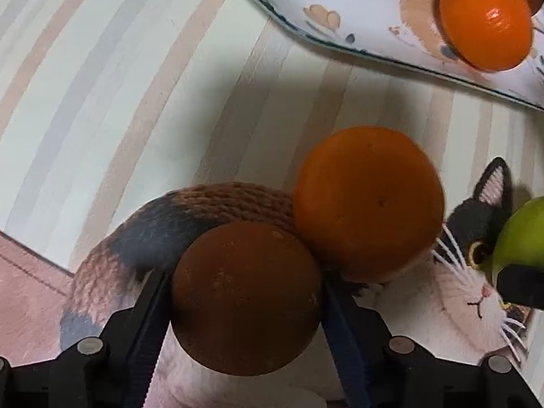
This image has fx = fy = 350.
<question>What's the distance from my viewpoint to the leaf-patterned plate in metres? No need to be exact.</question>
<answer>The camera sees the leaf-patterned plate at a depth of 0.17 metres.</answer>
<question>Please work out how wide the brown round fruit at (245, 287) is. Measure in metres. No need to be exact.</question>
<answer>Edge to edge, the brown round fruit at (245, 287) spans 0.05 metres.</answer>
